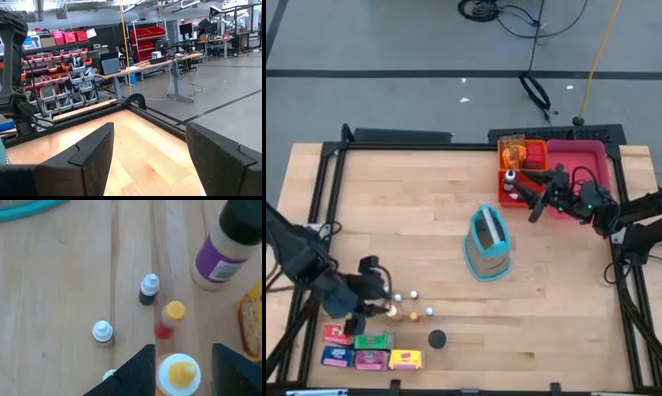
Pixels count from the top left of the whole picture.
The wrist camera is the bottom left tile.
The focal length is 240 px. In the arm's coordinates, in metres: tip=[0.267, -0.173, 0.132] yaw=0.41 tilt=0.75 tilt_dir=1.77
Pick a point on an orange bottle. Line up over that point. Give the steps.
Orange bottle: at (177, 379)
Where the gripper would land: (163, 366)
Error right in the image ≈ 0.007 m
Error up in the image ≈ -0.009 m
Image right, in the arm's axes = (cos(yaw), sin(yaw)) = (cos(0.41), sin(0.41)) = (0.917, 0.399)
Image up, in the arm's axes = (-sin(yaw), cos(yaw)) = (-0.399, 0.917)
Move = error right · image right + error up · image up = 0.007 · (0.917, 0.399) + (-0.009) · (-0.399, 0.917) = (0.010, -0.005) m
New position = tip + move = (0.267, -0.173) + (0.010, -0.005) = (0.277, -0.178) m
Distance to move = √(0.010² + (-0.005)²) = 0.011 m
Already lined up (within 0.02 m)? 0.011 < 0.02, so yes
